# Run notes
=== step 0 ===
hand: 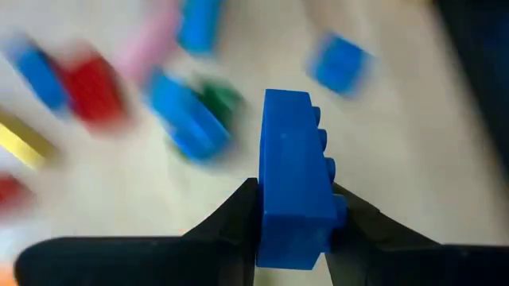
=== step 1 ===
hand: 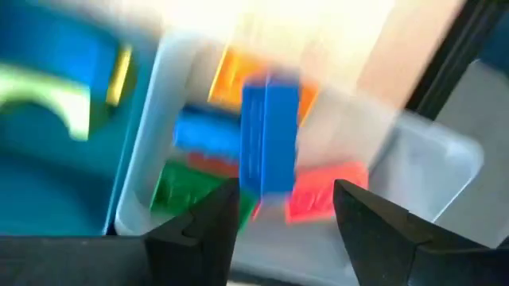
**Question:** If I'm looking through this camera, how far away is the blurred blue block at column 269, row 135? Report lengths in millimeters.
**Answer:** 126 mm

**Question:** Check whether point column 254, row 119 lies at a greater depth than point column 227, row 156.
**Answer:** No

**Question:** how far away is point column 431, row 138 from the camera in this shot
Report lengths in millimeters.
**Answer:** 169 mm

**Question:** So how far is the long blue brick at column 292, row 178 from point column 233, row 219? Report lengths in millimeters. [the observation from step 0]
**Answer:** 20 mm

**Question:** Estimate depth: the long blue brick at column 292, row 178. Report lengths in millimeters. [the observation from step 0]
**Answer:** 74 mm

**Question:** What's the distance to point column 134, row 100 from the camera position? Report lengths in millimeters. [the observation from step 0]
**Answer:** 228 mm

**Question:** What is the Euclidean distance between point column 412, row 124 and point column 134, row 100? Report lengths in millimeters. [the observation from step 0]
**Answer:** 232 mm

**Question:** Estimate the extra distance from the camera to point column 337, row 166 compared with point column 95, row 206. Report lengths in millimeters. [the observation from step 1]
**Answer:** 43 mm

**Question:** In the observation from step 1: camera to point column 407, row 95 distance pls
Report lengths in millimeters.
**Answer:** 200 mm

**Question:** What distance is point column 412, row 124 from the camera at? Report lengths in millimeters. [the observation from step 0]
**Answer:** 195 mm

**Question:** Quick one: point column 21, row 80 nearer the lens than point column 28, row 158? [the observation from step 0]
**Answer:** No

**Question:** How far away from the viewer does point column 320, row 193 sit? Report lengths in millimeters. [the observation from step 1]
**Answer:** 204 mm

